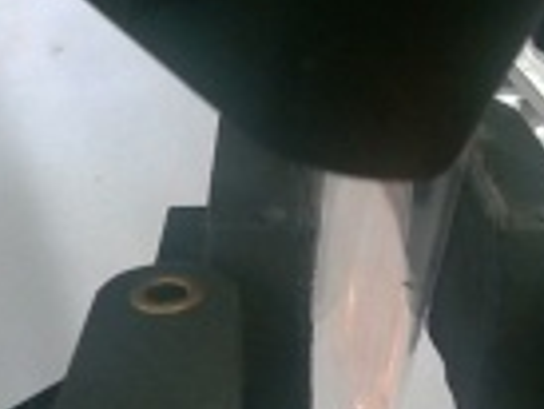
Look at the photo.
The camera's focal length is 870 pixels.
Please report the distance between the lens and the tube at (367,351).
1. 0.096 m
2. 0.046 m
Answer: 1
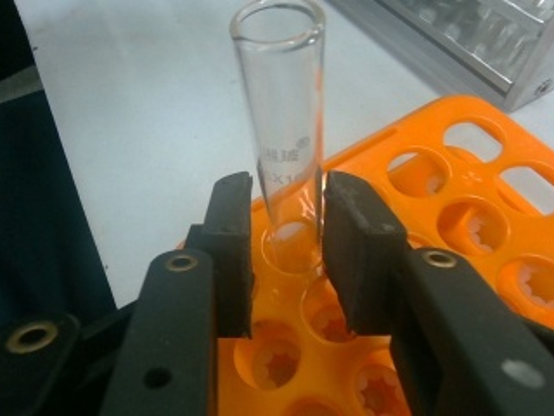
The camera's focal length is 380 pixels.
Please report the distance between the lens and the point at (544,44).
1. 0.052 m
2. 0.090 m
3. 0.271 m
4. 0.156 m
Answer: 4
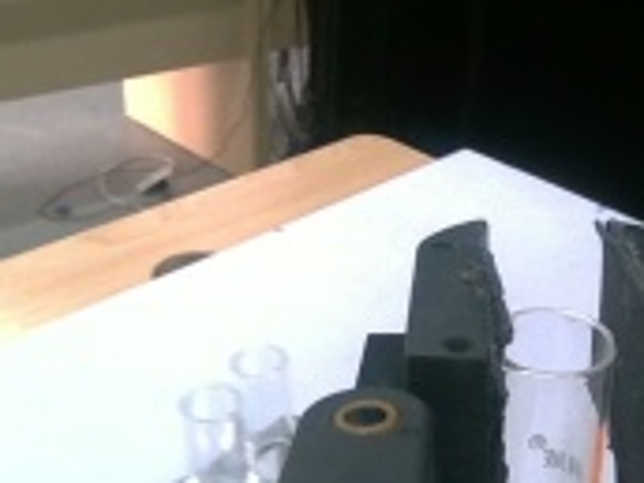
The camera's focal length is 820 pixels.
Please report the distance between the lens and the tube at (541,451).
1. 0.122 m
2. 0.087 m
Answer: 2
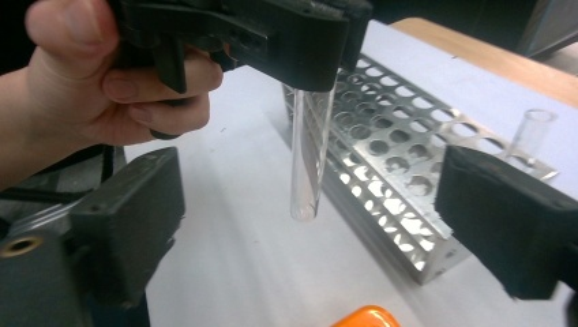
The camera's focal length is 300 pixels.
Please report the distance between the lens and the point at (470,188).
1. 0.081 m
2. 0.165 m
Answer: 1
